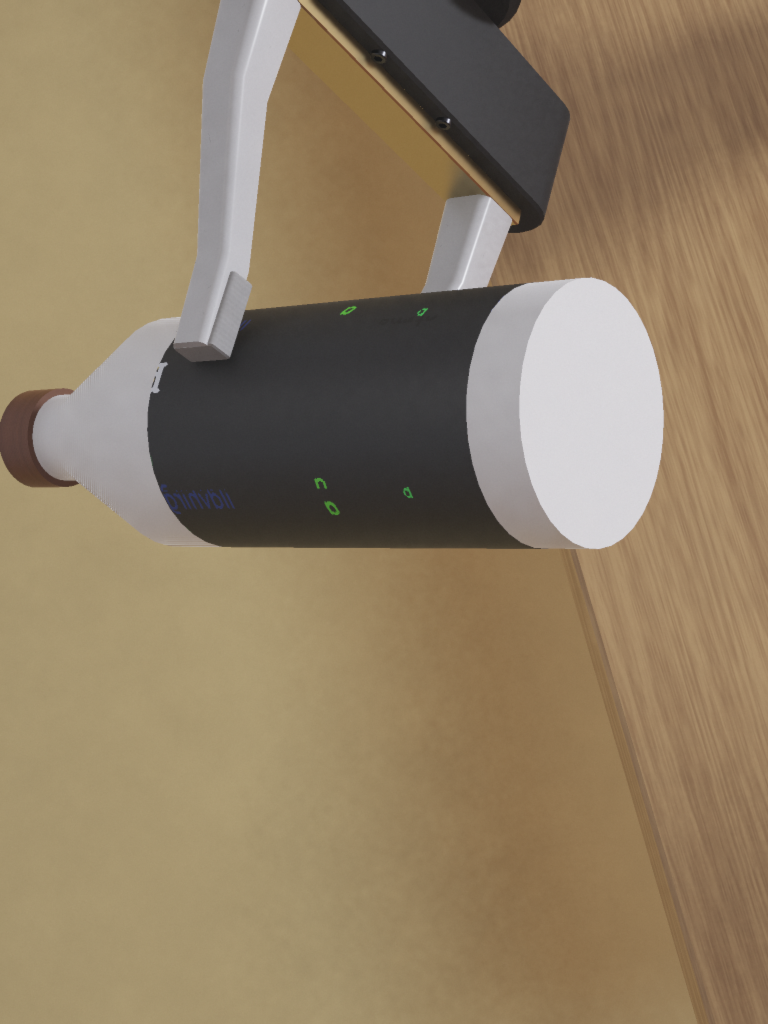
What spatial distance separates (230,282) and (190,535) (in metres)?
0.07

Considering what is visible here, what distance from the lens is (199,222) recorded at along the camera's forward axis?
51.3 centimetres

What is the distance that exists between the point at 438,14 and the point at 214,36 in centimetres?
8.0

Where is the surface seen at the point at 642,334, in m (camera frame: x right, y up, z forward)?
(0.065, 0.045, 0.488)

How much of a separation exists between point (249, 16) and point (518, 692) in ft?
3.99

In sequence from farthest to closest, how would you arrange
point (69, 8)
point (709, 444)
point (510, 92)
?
point (69, 8) > point (709, 444) > point (510, 92)

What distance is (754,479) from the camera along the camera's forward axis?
0.80 m

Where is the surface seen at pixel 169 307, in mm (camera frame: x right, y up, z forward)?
(-199, 189, 1790)

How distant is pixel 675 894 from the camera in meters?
0.75

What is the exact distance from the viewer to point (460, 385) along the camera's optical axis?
1.494ft

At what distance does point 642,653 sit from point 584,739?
90.7 centimetres

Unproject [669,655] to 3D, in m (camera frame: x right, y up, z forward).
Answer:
(0.115, -0.058, 0.778)

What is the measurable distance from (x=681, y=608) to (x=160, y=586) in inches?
38.62

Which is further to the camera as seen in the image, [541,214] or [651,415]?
[541,214]

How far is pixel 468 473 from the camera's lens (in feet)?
1.50

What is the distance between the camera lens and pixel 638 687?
0.77m

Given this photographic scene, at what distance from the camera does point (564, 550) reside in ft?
2.65

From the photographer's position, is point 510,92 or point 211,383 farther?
point 510,92

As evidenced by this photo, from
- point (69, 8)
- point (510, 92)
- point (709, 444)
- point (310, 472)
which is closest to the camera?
point (310, 472)

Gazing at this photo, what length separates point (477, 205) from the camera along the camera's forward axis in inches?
23.45

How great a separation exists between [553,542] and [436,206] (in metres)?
1.39

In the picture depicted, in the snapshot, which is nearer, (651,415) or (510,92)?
(651,415)

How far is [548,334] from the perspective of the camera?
0.45 meters
